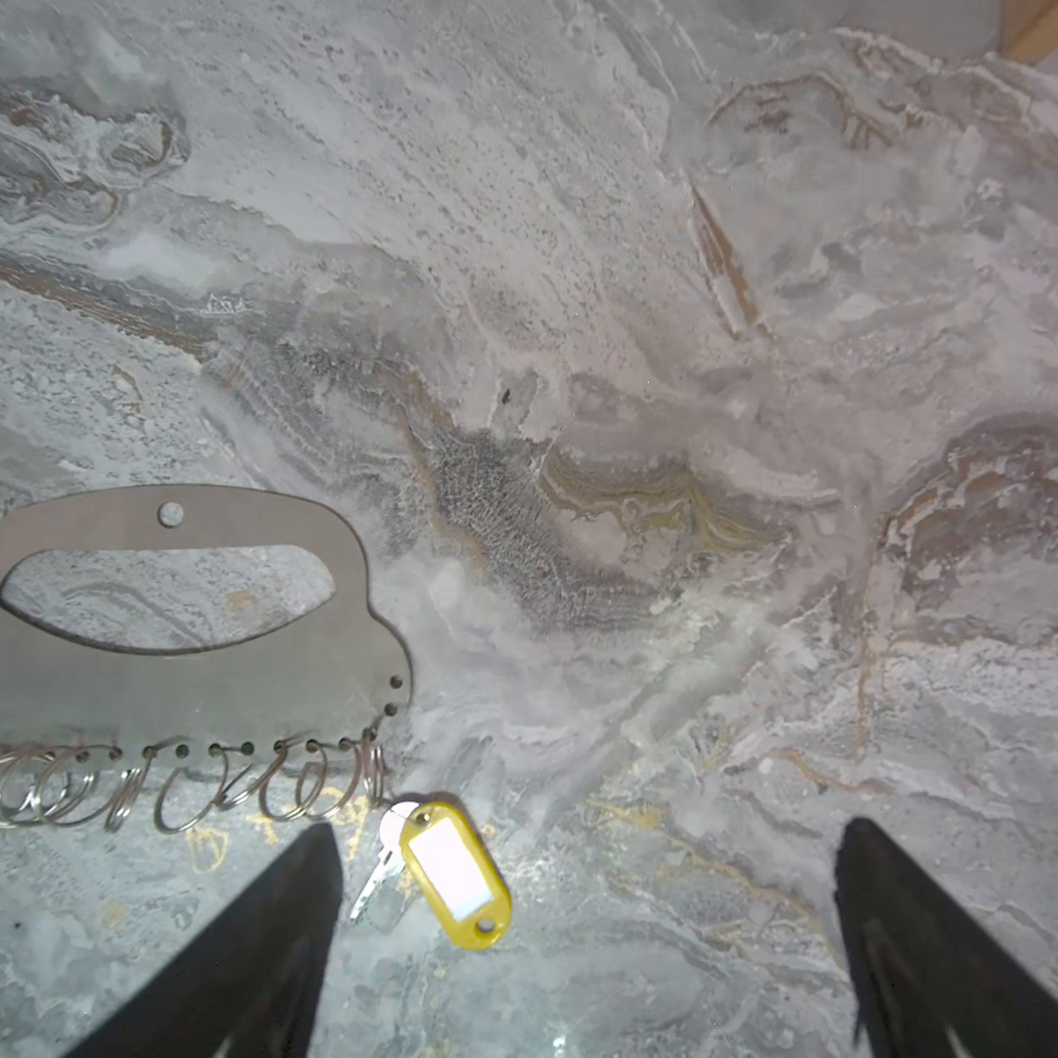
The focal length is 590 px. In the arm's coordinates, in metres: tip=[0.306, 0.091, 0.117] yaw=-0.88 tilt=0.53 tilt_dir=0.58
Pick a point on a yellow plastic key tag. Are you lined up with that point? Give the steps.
Yellow plastic key tag: pixel (449, 865)
Spot straight below the gripper: (559, 694)
Offset right in the picture ≈ -0.036 m
Offset up in the picture ≈ -0.052 m
Picture right, in the arm's axes = (cos(yaw), sin(yaw)) = (cos(-0.88), sin(-0.88)) = (0.637, -0.771)
Picture up, in the arm's axes = (-sin(yaw), cos(yaw)) = (0.771, 0.637)
Move = offset right × picture right + offset up × picture up = -0.036 × (0.637, -0.771) + (-0.052) × (0.771, 0.637) = (-0.063, -0.005) m
Goal = tip + move = (0.306, 0.091) + (-0.063, -0.005) = (0.243, 0.086) m
Distance to move = √((-0.063)² + (-0.005)²) = 0.063 m
Lined up (within 0.02 m)? 0.063 ≥ 0.02, so no
